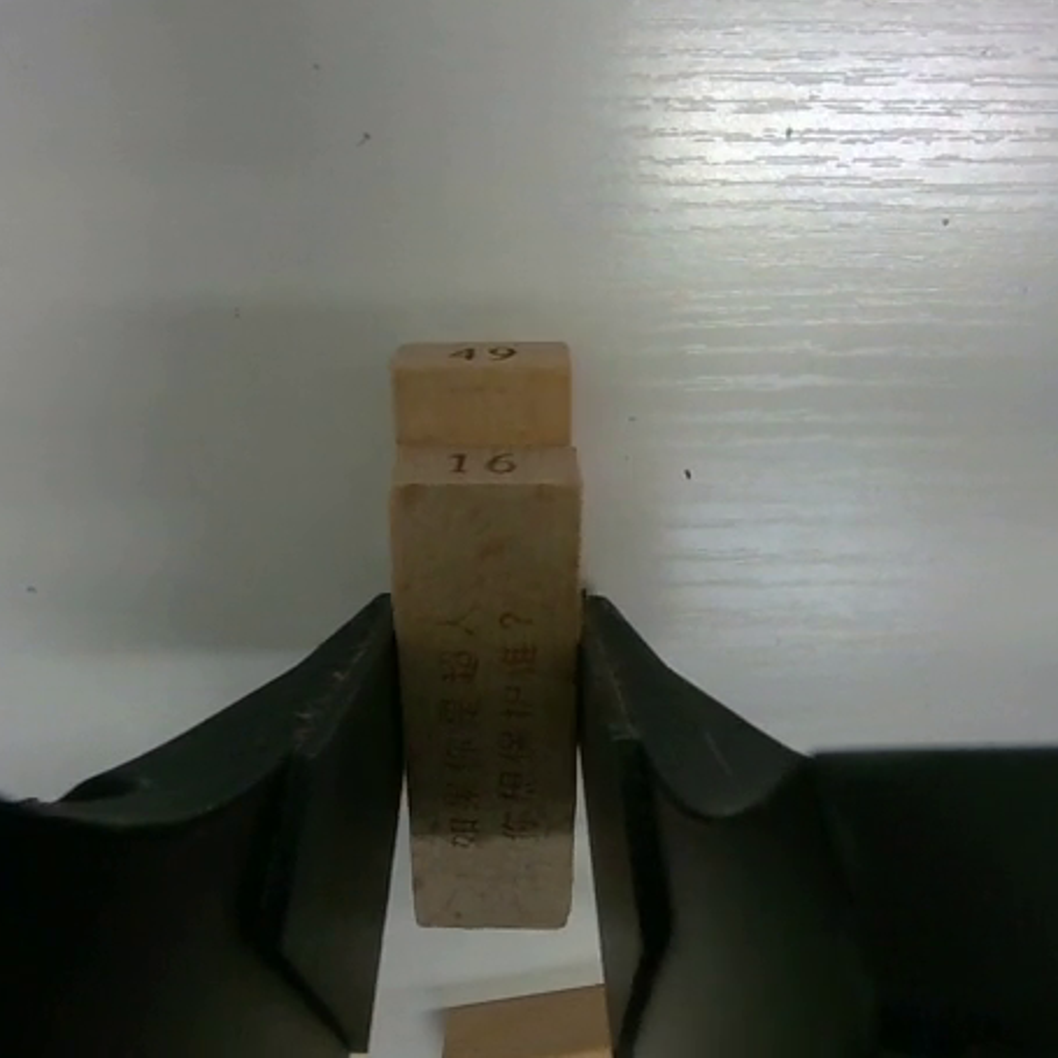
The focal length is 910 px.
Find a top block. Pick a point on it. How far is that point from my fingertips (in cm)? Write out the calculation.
Where the fingertips would meet: at (488, 615), depth ≈ 14.9 cm
Top block: at (487, 394), depth ≈ 12.1 cm
Ahead = object depth - fingertip depth = 12.1 - 14.9 = -2.8 cm
Right of the fingertips ≈ 0.1 cm
Down from the fingertips ≈ -3.3 cm
Total distance = √(ahead² + right² + down²) = √((-2.8)² + 0.1² + (-3.3)²) = 4.3 cm
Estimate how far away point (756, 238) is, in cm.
12.9
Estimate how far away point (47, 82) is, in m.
0.121
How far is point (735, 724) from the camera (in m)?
0.089
